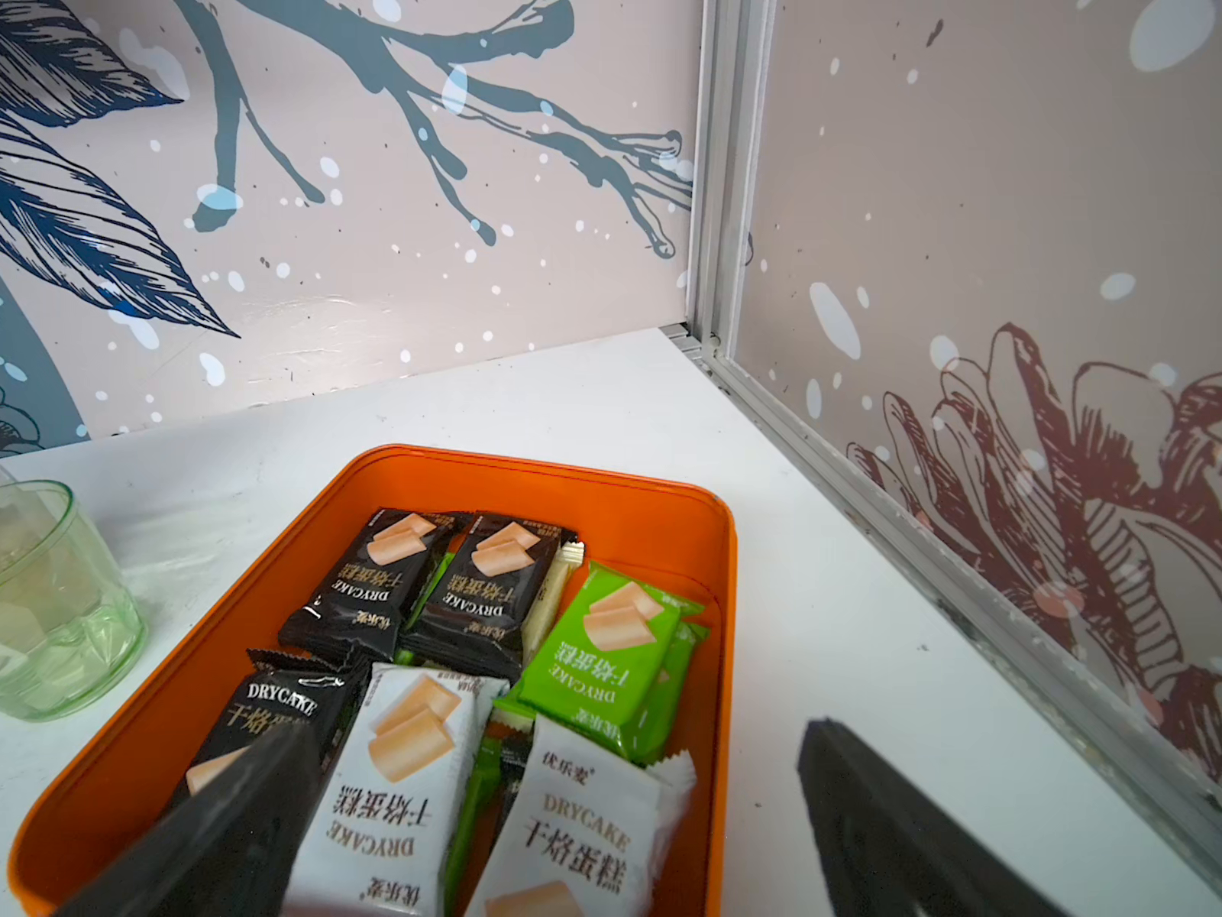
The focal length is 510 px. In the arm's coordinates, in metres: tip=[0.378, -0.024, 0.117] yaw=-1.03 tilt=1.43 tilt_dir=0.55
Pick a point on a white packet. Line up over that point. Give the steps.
White packet: at (587, 832)
Going straight down, the gripper lands at: (566, 900)
Offset right in the image ≈ 0.007 m
Offset up in the image ≈ 0.015 m
Image right, in the arm's axes = (cos(yaw), sin(yaw)) = (cos(-1.03), sin(-1.03)) = (0.515, -0.857)
Image up, in the arm's axes = (-sin(yaw), cos(yaw)) = (0.857, 0.515)
Move = offset right × image right + offset up × image up = 0.007 × (0.515, -0.857) + 0.015 × (0.857, 0.515) = (0.016, 0.002) m
Goal = tip + move = (0.378, -0.024) + (0.016, 0.002) = (0.394, -0.022) m
Distance to move = √(0.016² + 0.002²) = 0.016 m
Lined up already (within 0.02 m)? 0.016 < 0.02, so yes
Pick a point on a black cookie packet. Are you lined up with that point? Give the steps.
Black cookie packet: at (298, 689)
Going straight down, the gripper lands at: (566, 900)
Offset right in the image ≈ -0.100 m
Offset up in the image ≈ 0.062 m
Image right, in the arm's axes = (cos(yaw), sin(yaw)) = (cos(-1.03), sin(-1.03)) = (0.515, -0.857)
Image up, in the arm's axes = (-sin(yaw), cos(yaw)) = (0.857, 0.515)
Move = offset right × image right + offset up × image up = -0.100 × (0.515, -0.857) + 0.062 × (0.857, 0.515) = (0.002, 0.118) m
Goal = tip + move = (0.378, -0.024) + (0.002, 0.118) = (0.380, 0.094) m
Distance to move = √(0.002² + 0.118²) = 0.118 m
Lined up (within 0.02 m)? 0.118 ≥ 0.02, so no
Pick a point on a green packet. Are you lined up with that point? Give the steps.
Green packet: at (593, 673)
Going straight down, the gripper lands at: (566, 900)
Offset right in the image ≈ 0.011 m
Offset up in the image ≈ 0.063 m
Image right, in the arm's axes = (cos(yaw), sin(yaw)) = (cos(-1.03), sin(-1.03)) = (0.515, -0.857)
Image up, in the arm's axes = (-sin(yaw), cos(yaw)) = (0.857, 0.515)
Move = offset right × image right + offset up × image up = 0.011 × (0.515, -0.857) + 0.063 × (0.857, 0.515) = (0.060, 0.023) m
Goal = tip + move = (0.378, -0.024) + (0.060, 0.023) = (0.438, -0.001) m
Distance to move = √(0.060² + 0.023²) = 0.064 m
Lined up (within 0.02 m)? 0.064 ≥ 0.02, so no
